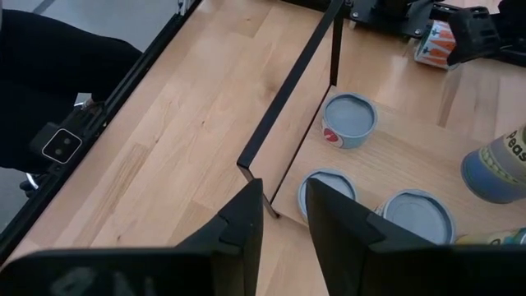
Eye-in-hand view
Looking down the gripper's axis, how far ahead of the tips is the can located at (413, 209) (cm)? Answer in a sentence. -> In the pointing direction, the distance still to close between the jaws and the can located at (413, 209) is 12.2 cm.
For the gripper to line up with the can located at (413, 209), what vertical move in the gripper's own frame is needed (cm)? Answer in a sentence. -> In the tool frame, the can located at (413, 209)'s up/down displacement from the approach line is 9.0 cm down.
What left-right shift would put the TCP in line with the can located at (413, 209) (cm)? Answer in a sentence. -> The lateral shift required before the jaws line up with the can located at (413, 209) is 13.7 cm right.
